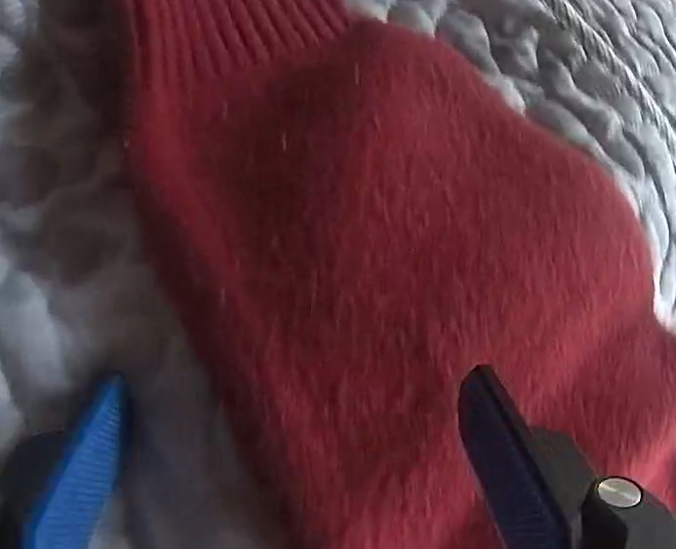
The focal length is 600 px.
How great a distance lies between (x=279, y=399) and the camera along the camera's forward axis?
12.4 centimetres

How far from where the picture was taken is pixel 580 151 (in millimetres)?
190

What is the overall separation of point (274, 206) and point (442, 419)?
0.065 meters

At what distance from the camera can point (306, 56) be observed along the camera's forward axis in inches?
6.63

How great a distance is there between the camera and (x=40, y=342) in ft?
0.403

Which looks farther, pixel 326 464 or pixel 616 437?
pixel 616 437

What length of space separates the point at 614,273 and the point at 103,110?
0.514ft

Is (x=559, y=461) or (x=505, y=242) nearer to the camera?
(x=559, y=461)

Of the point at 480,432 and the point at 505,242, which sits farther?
the point at 505,242

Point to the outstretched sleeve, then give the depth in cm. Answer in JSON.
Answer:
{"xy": [355, 239], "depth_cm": 14.1}

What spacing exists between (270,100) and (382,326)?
0.226 feet

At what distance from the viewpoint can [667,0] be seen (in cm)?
27.9

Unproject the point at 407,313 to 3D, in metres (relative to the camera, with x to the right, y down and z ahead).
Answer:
(0.016, 0.009, 0.140)

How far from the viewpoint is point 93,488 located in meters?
0.092

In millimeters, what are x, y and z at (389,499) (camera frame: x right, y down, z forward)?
(12, 51, 128)

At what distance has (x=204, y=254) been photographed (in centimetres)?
13.4

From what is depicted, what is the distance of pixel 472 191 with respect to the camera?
0.511 ft

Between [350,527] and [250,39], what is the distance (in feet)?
0.441
